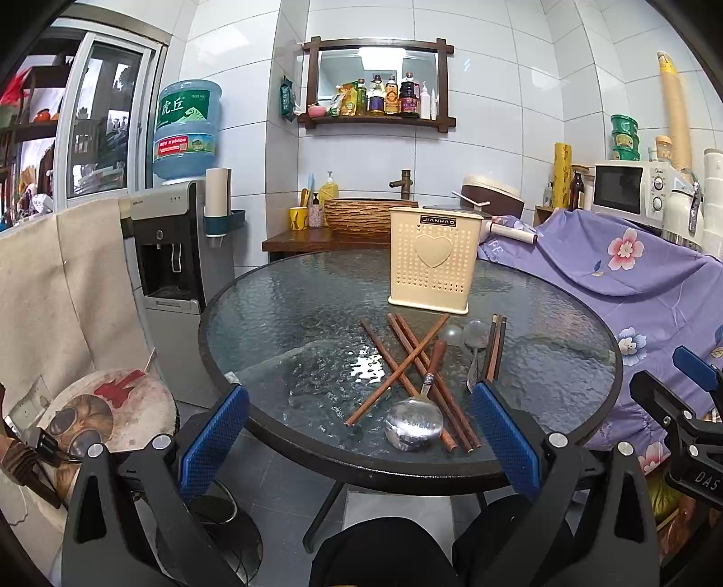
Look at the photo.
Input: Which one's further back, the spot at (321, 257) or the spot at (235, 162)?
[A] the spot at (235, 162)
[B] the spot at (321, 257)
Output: [A]
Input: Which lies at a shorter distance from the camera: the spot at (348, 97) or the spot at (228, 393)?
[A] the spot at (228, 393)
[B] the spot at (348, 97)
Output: [A]
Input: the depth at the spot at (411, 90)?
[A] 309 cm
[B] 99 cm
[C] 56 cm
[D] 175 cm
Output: [B]
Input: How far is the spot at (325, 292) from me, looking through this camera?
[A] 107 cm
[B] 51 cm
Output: [B]
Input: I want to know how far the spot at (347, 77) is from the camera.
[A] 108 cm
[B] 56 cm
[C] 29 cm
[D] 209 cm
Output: [A]
